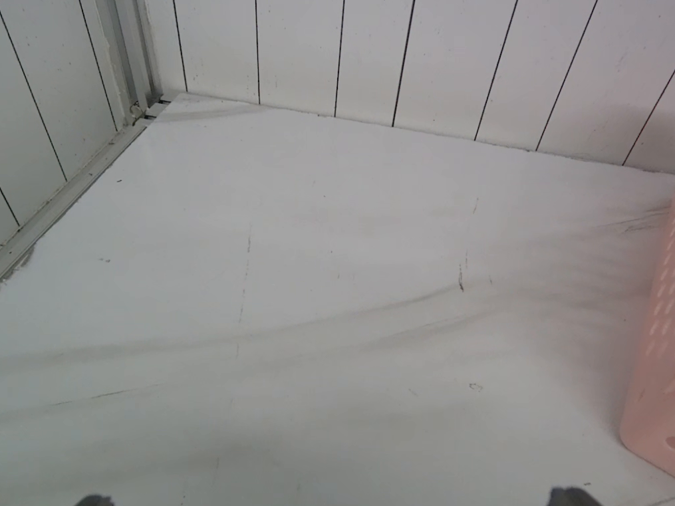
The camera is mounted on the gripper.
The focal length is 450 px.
Q1. Depth estimate for pixel column 586, row 124, please. Report lengths in centimetres. A rough figure will do.
A1. about 41 cm

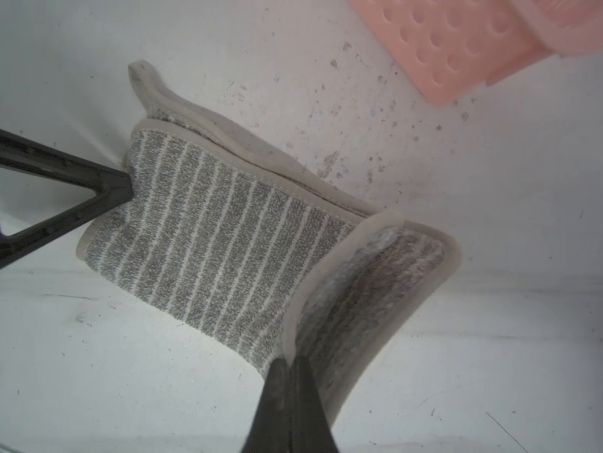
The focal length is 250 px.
Q2. Depth estimate for pixel column 589, row 271, please. Report lengths in centimetres. A rough figure will do.
A2. about 18 cm

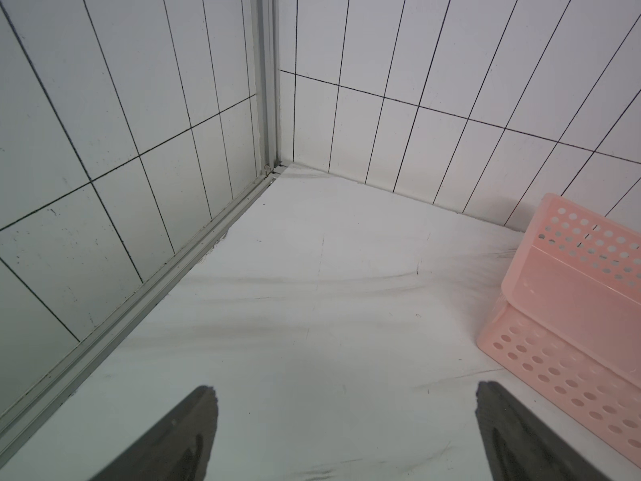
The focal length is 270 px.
Q3. Depth estimate for pixel column 342, row 347, please. Report lengths in centimetres. A rough figure will do.
A3. about 27 cm

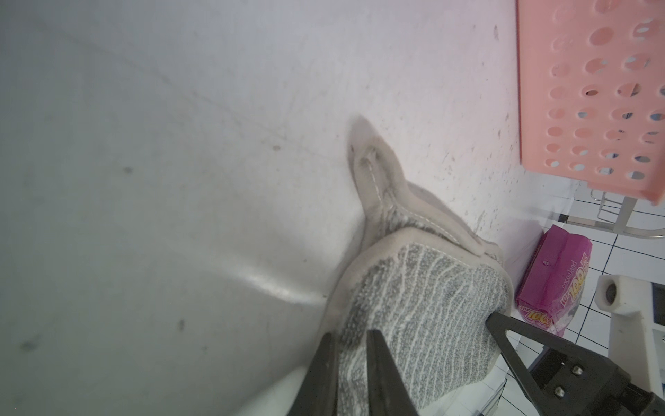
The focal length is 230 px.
Q4. Depth estimate for pixel column 464, row 47, please. Report lengths in centimetres. A rough figure will do.
A4. about 11 cm

